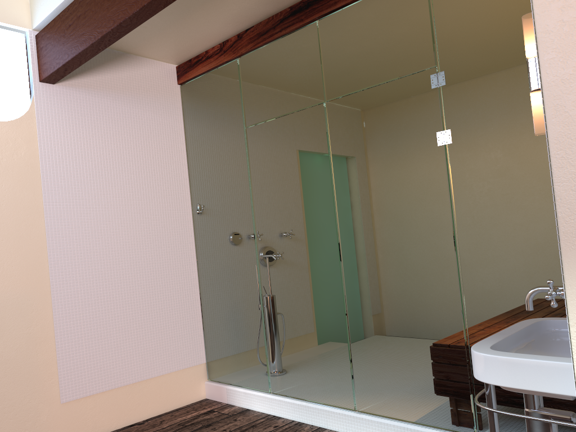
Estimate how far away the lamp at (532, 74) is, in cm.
135.1
